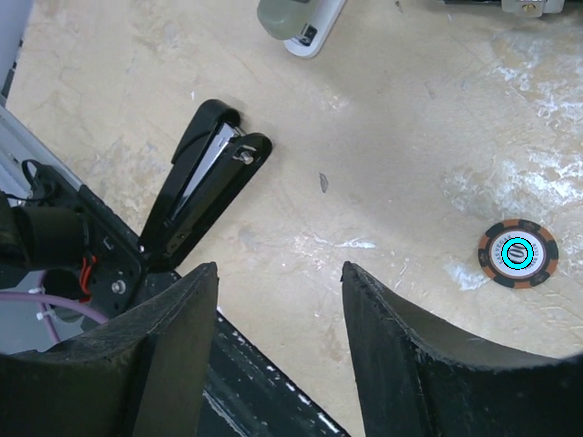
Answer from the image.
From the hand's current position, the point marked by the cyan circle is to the right.
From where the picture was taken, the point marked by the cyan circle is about 223 mm away.
